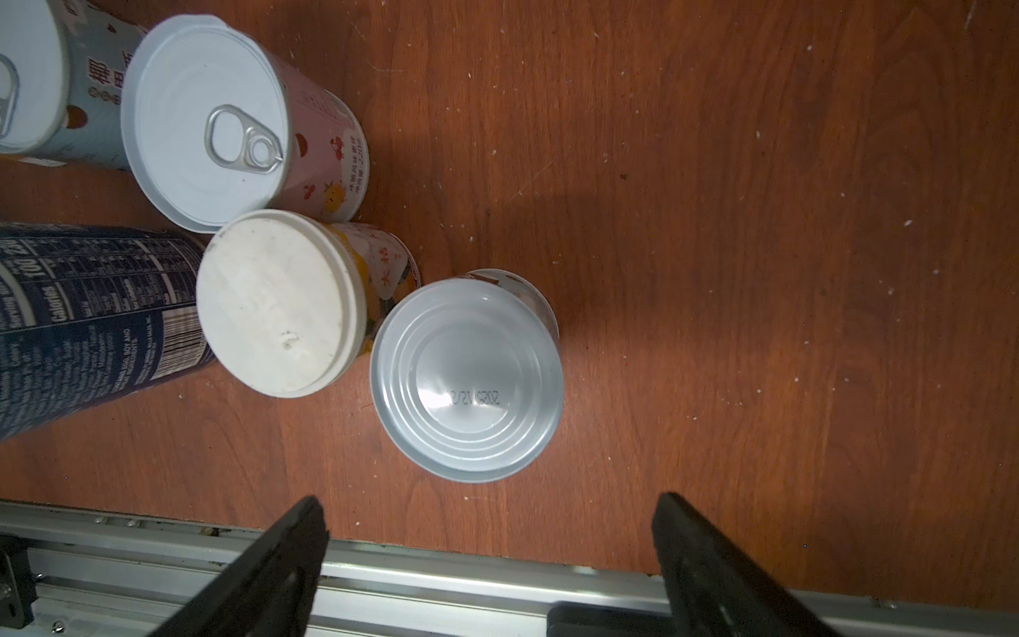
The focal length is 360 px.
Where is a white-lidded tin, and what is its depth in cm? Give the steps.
Location: (239, 138)
Endpoints: (180, 225), (290, 66)
Size in pixels = sqrt((290 - 180)^2 + (225 - 66)^2) = 193 px
True size: about 7.5 cm
Depth = focal length * true size / size in pixels = 360 * 7.5 / 193 = 14.0 cm
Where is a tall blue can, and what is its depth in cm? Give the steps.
Location: (101, 330)
Endpoints: (106, 227), (106, 401)
Size in pixels = 401 - 227 = 174 px
True size: about 7.7 cm
Depth = focal length * true size / size in pixels = 360 * 7.7 / 174 = 15.9 cm
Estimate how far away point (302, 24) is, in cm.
18.6
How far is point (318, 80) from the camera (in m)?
0.188
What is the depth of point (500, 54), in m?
0.172
